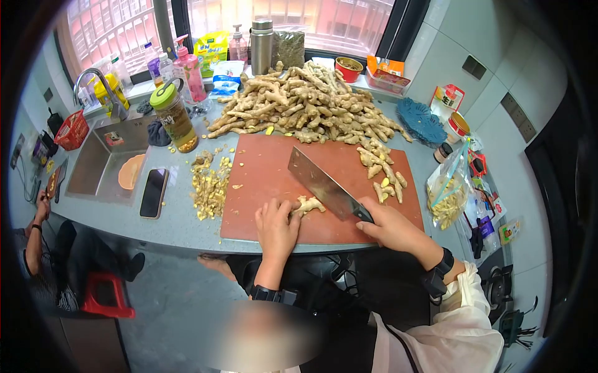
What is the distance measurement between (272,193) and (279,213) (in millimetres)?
93

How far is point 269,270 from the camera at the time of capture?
1.111ft

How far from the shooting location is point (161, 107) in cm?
33.5

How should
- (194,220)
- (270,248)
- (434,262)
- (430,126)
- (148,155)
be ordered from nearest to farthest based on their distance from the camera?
(434,262)
(270,248)
(194,220)
(148,155)
(430,126)

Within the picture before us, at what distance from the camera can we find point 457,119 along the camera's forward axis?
602 millimetres

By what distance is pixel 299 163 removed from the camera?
0.403 m

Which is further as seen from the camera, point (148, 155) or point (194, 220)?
point (148, 155)

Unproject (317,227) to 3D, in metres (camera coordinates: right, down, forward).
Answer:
(0.040, 0.101, 0.424)

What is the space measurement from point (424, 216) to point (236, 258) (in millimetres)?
660

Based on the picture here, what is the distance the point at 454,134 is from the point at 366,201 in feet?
2.230

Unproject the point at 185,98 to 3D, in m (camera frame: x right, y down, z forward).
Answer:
(-0.435, -0.319, 0.578)

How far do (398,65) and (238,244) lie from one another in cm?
97.5

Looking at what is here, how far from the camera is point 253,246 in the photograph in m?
0.400

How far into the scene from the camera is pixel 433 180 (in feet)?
1.586

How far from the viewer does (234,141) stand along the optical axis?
531 millimetres

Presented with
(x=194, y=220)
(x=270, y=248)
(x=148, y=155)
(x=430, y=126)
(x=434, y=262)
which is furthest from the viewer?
(x=430, y=126)

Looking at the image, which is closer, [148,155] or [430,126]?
[148,155]

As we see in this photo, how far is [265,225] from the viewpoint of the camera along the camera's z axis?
0.376 m

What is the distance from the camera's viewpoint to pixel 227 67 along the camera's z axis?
60.5 centimetres

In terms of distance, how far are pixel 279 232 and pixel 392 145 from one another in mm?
498

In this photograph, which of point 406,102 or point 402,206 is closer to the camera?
point 402,206

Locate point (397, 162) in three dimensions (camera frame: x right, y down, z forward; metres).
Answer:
(0.308, -0.063, 0.545)

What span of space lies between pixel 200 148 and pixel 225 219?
0.784 ft
